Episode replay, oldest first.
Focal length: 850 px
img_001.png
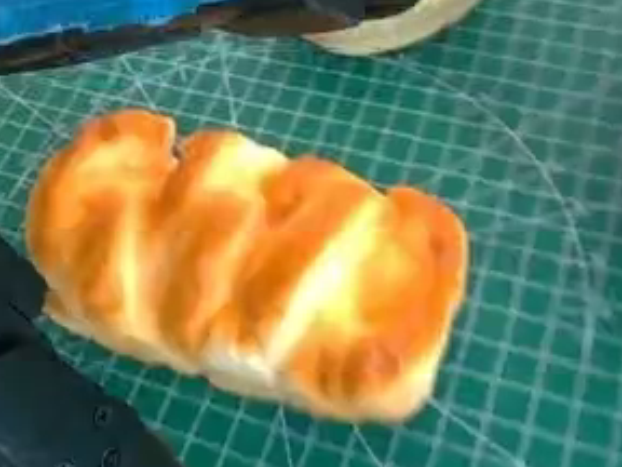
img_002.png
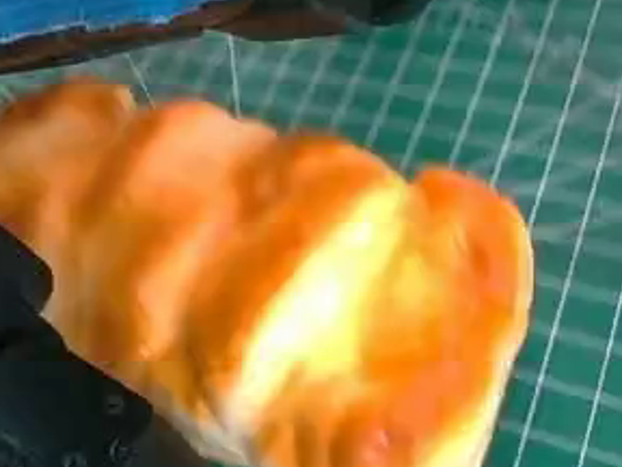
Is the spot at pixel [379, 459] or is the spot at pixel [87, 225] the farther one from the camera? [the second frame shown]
spot at pixel [87, 225]
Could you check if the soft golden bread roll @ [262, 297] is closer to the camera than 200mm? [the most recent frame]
yes
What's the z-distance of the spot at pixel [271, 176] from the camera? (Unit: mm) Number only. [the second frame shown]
142
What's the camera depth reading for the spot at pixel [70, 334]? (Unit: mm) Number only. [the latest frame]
143
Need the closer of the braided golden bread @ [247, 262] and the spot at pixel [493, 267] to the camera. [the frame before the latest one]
braided golden bread @ [247, 262]
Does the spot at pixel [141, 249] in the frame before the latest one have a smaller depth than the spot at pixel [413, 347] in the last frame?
no
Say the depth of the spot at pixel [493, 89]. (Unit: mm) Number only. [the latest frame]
190
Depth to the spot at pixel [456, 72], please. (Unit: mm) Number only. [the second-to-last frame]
269
